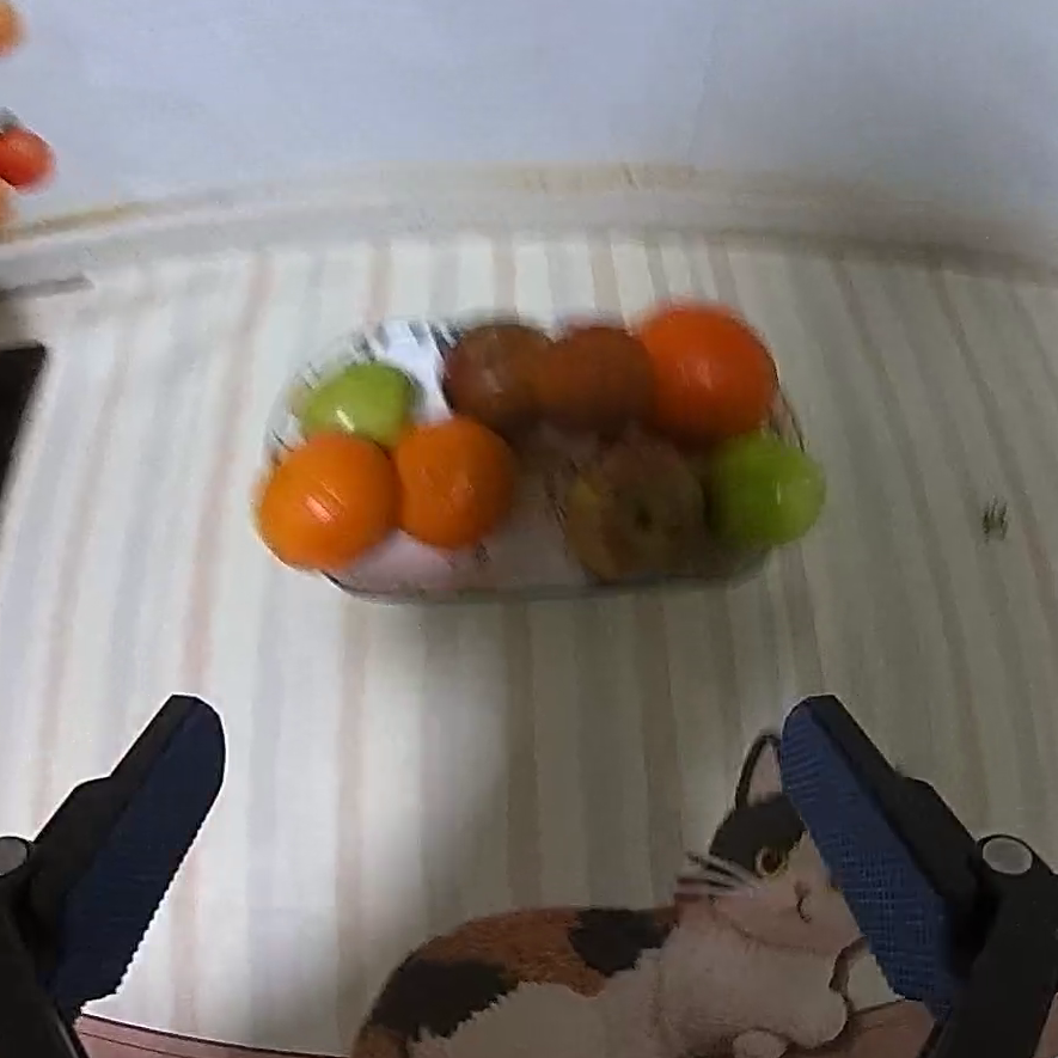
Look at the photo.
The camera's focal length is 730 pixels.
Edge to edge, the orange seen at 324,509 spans 65 mm.
